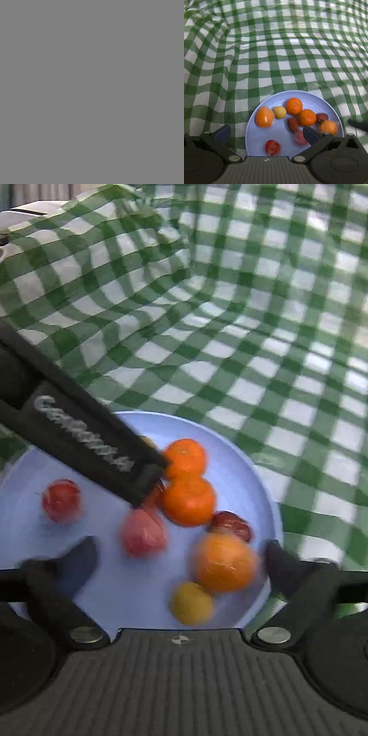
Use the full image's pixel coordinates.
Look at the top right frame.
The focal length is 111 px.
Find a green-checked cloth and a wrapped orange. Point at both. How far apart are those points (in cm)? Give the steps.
Green-checked cloth: pixel (285, 59), depth ≈ 32.1 cm
Wrapped orange: pixel (264, 117), depth ≈ 20.6 cm
Offset across the image ≈ 16.8 cm
Depth offset = 32.1 − 20.6 = 11.5 cm
Distance = √(offset across the image² + depth offset²) = √(16.8² + 11.5²) = 20.4 cm
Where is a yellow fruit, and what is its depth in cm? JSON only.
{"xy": [279, 112], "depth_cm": 22.0}
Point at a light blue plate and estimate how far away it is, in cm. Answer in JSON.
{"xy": [282, 134], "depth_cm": 21.4}
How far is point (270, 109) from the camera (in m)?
0.221
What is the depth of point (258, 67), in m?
0.308
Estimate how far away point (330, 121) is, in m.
0.193
